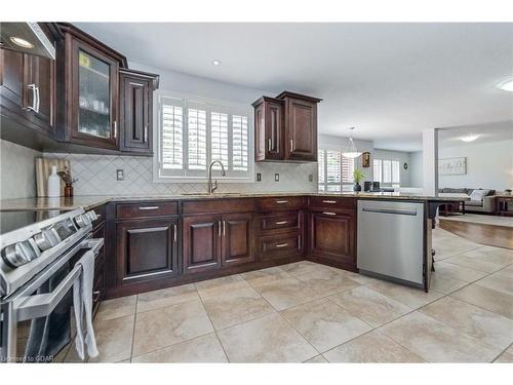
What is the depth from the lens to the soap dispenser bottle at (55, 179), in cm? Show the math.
Edge pixels: (54, 165), (54, 197)
Physical size parallel to the image plane ~ 27.2 cm
Size in pixels = 197 - 165 = 32 px
Focal length ~ 230 px
Distance = focal length * physical size / size in pixels = 230 * 27.2 / 32 = 195.5 cm
